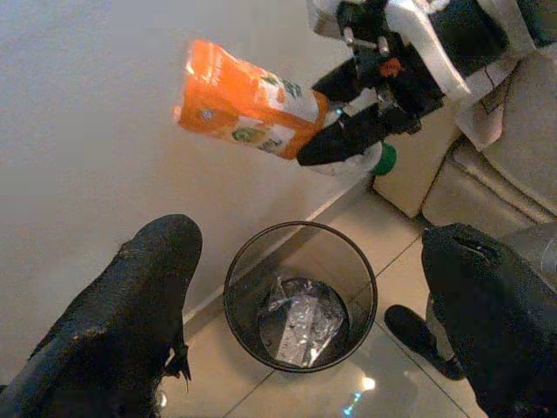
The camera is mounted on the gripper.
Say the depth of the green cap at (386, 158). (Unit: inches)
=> 11.1 in from the camera.
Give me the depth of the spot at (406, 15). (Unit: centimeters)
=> Approximately 17.4 cm.
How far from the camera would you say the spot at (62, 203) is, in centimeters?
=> 38.6 cm.
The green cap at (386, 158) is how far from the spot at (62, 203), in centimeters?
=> About 34.2 cm, straight-line.
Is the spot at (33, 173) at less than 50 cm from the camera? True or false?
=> true
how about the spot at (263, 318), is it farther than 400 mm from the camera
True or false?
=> true
